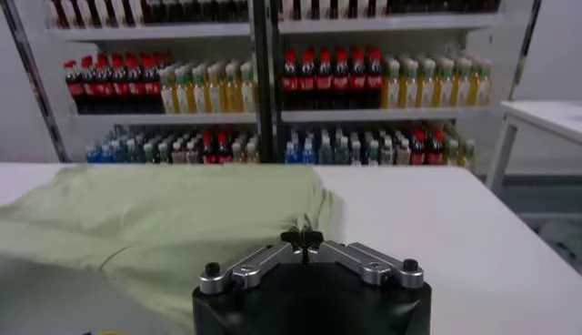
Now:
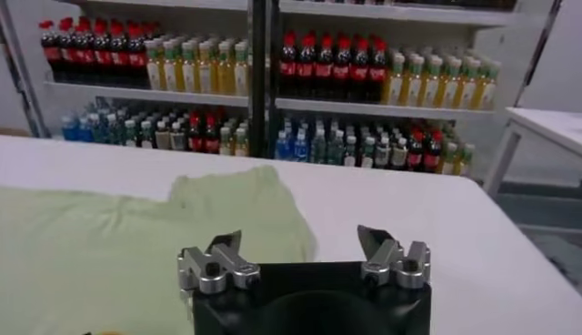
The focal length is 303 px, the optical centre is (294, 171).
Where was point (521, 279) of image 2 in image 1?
[506, 246]
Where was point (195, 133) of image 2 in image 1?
[208, 151]
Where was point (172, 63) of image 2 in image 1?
[183, 88]
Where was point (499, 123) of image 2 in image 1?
[496, 117]
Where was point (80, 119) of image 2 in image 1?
[102, 147]
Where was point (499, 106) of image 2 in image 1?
[494, 101]
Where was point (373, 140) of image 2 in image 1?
[377, 144]
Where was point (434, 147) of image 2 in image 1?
[436, 145]
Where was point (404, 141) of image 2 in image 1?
[406, 142]
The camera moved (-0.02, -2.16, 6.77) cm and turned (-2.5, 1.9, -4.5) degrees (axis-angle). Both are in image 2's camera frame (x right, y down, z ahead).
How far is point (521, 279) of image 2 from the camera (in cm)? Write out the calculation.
Match in image 1: (506, 246)
Lens distortion: small
Corrected for the turn = (506, 246) rotated by (2.5, -1.9, 4.5) degrees = (483, 246)
Shift in x = 483 - 521 = -38 px
Pixels from centre = 483 - 294 = 189 px
Depth = (focal length * move right - pixels from centre * move ahead) / shift = (303 * (-0.02) - 189 * 6.77) / (-38) = (-6.06 - 1279.53) / (-38) = -1285.59 / (-38) = 33.8 cm
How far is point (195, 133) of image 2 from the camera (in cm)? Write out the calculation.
Match in image 1: (208, 151)
Lens distortion: small
Corrected for the turn = (208, 151) rotated by (2.5, -1.9, 4.5) degrees = (199, 130)
Shift in x = 199 - 195 = 4 px, too small to triangulate
Estimated depth ≈ 132.1 cm
